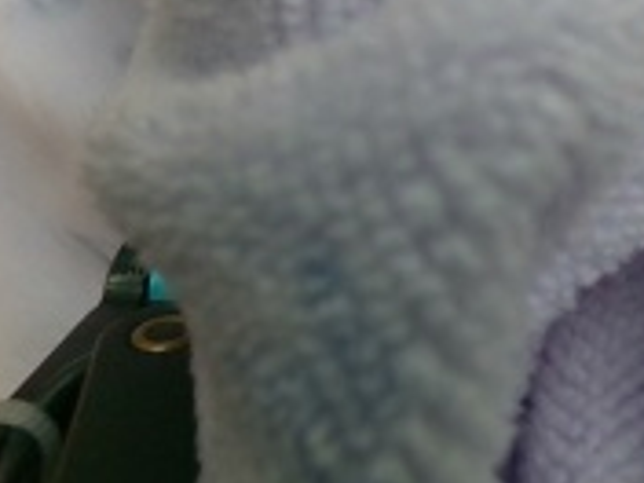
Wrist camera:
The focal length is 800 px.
From where the picture was taken, point (100, 470) is about 6.9 cm away.
In the real scene, the pale lilac towel at (444, 148) and point (462, 397) are separated by 1.6 cm, point to point.
By my estimate, the pale lilac towel at (444, 148) is 5.0 cm from the camera.
